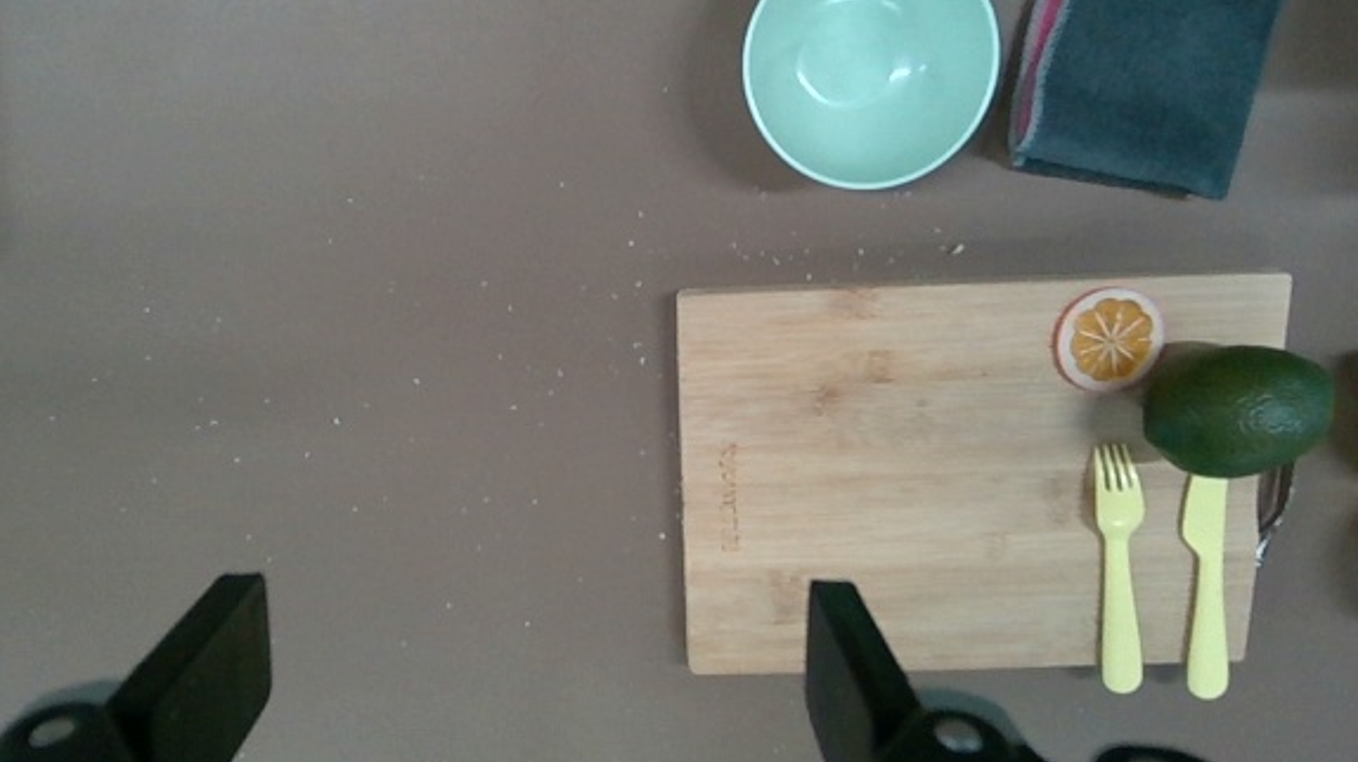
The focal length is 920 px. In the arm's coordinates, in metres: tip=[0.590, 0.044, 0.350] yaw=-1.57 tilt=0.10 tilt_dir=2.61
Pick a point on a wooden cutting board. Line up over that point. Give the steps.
Wooden cutting board: pixel (888, 436)
Going straight down, the gripper lands at: (612, 252)
Gap right in the image ~ 0.153 m
Gap up in the image ~ -0.102 m
Image right, in the arm's axes = (cos(yaw), sin(yaw)) = (cos(-1.57), sin(-1.57)) = (0.001, -1.000)
Image up, in the arm's axes = (-sin(yaw), cos(yaw)) = (1.000, 0.001)
Move = gap right * image right + gap up * image up = 0.153 * (0.001, -1.000) + (-0.102) * (1.000, 0.001) = (-0.102, -0.153) m
Target = tip + move = (0.590, 0.044) + (-0.102, -0.153) = (0.488, -0.109) m
Distance to move = sqrt((-0.102)**2 + (-0.153)**2) = 0.184 m
Lined up to begin with (within 0.02 m)? 0.184 >= 0.02, so no
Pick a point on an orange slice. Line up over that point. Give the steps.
Orange slice: pixel (1108, 341)
Going straight down, the gripper lands at: (612, 252)
Gap right in the image ~ 0.267 m
Gap up in the image ~ -0.047 m
Image right, in the arm's axes = (cos(yaw), sin(yaw)) = (cos(-1.57), sin(-1.57)) = (0.001, -1.000)
Image up, in the arm's axes = (-sin(yaw), cos(yaw)) = (1.000, 0.001)
Move = gap right * image right + gap up * image up = 0.267 * (0.001, -1.000) + (-0.047) * (1.000, 0.001) = (-0.047, -0.267) m
Target = tip + move = (0.590, 0.044) + (-0.047, -0.267) = (0.543, -0.223) m
Distance to move = sqrt((-0.047)**2 + (-0.267)**2) = 0.271 m
Lined up to begin with (within 0.02 m)? 0.271 >= 0.02, so no
